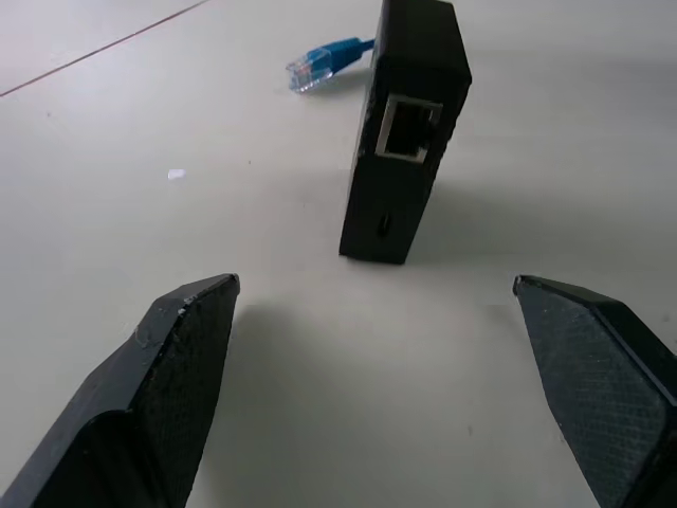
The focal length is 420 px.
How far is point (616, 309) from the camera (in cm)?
7.3
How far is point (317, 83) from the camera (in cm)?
18.6
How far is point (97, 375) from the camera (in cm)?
6.2
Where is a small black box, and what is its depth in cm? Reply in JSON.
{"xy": [417, 90], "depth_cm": 8.1}
